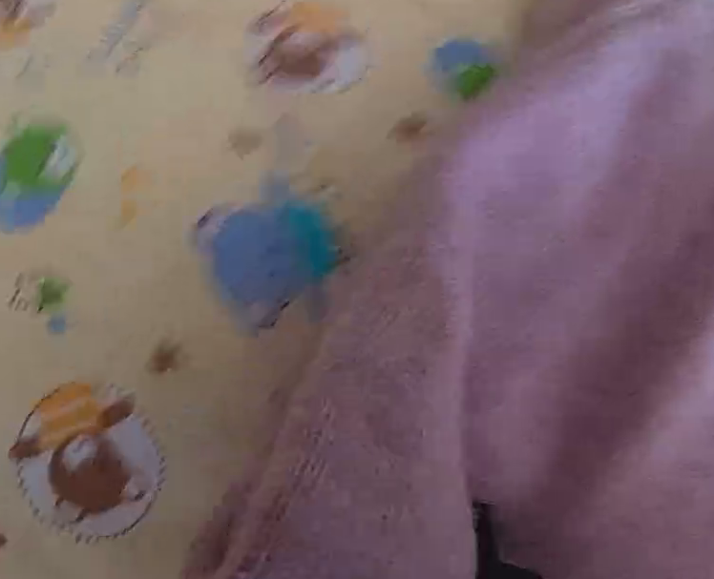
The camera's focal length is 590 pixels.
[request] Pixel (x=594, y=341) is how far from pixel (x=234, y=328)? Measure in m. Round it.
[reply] 0.08 m
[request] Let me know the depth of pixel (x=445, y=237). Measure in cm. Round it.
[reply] 11 cm
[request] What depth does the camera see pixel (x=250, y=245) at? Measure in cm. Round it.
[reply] 12 cm
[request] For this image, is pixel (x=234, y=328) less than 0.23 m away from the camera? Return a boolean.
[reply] true
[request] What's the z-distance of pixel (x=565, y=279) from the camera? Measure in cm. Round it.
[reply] 13 cm
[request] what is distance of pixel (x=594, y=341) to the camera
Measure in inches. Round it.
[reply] 5 in
